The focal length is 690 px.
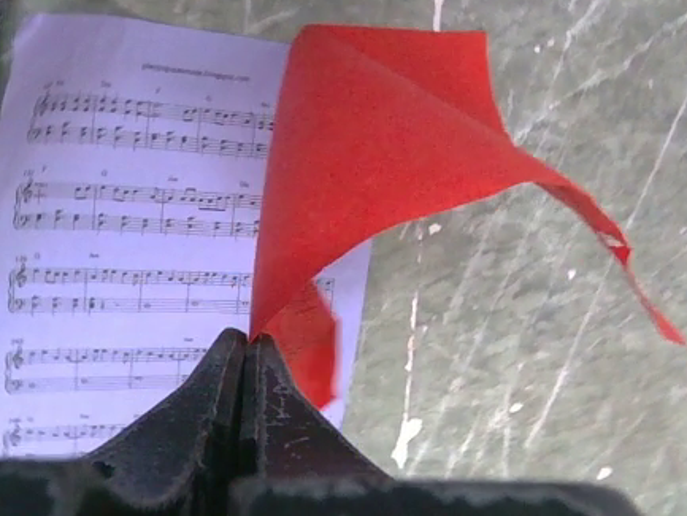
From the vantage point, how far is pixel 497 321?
1.454 feet

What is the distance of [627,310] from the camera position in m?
0.490

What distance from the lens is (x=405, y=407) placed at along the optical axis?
1.399 feet

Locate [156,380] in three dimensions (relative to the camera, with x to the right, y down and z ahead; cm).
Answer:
(-9.9, 6.5, 35.3)

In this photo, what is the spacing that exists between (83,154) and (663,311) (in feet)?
1.332

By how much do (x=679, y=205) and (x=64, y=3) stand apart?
411mm

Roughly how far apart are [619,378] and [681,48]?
0.224 meters

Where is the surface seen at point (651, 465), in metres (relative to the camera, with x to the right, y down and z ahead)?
(0.229, 0.156, 0.534)

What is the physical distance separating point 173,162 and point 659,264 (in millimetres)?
344

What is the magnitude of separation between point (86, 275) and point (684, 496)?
0.489 meters

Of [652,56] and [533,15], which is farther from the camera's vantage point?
[652,56]

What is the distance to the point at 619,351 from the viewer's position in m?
0.495

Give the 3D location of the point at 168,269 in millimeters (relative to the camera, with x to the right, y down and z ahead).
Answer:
(-90, 6, 345)

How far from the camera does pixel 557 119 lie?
1.414ft

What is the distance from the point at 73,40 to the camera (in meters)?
0.304

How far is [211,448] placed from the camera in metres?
0.083

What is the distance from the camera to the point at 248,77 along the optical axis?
13.50 inches

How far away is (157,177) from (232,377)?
242 mm

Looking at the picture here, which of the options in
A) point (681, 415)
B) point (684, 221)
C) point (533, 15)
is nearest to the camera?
point (533, 15)

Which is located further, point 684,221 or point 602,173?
point 684,221

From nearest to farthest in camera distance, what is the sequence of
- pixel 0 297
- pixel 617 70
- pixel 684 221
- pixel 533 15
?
pixel 0 297
pixel 533 15
pixel 617 70
pixel 684 221

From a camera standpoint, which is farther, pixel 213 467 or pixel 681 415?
pixel 681 415

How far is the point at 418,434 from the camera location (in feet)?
1.426
